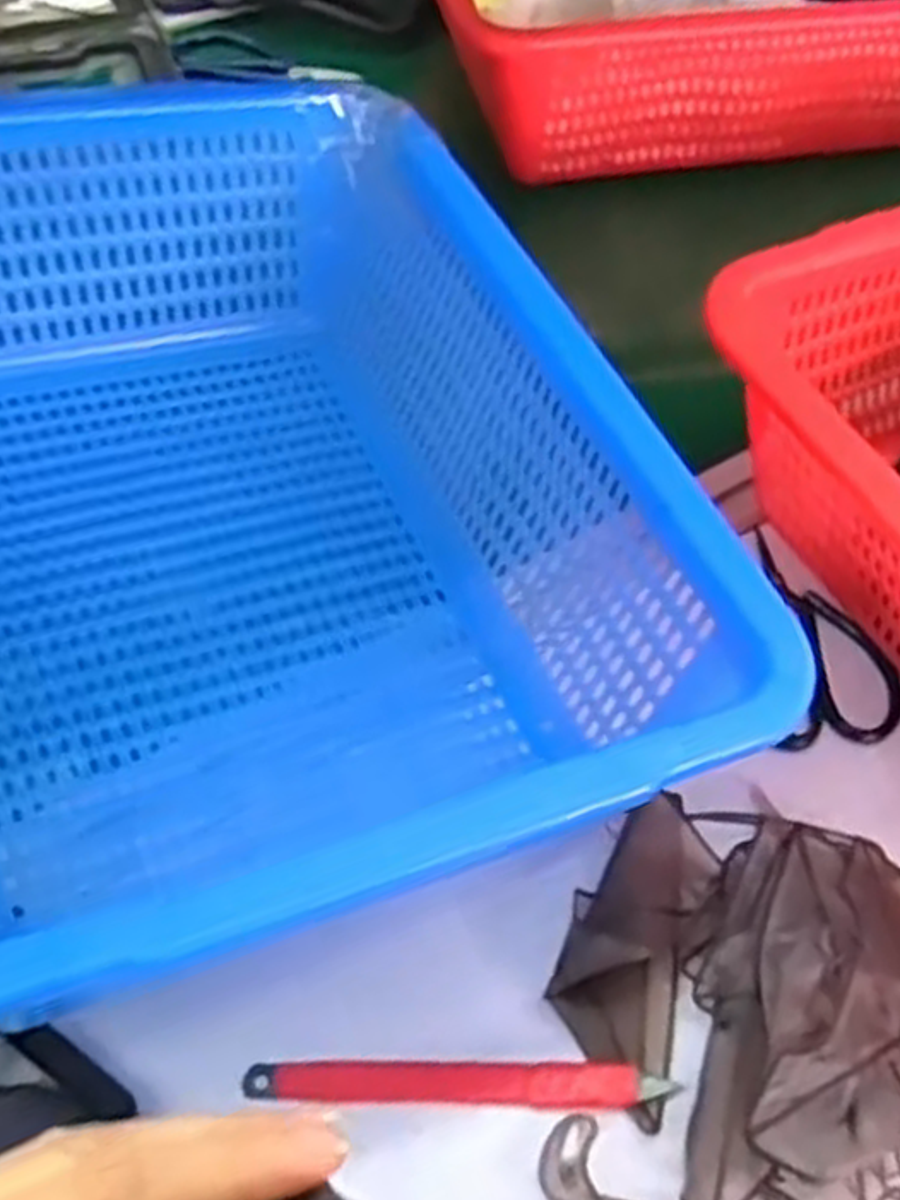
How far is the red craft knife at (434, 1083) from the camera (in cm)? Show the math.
Edge pixels: (242, 1086), (676, 1086)
Actual size parallel to the image plane ≈ 14.7 cm
Size in pixels = 676 − 242 = 434 px
Focal length ≈ 1260 px
Distance = focal length × actual size / size in pixels = 1260 × 14.7 / 434 = 42.7 cm
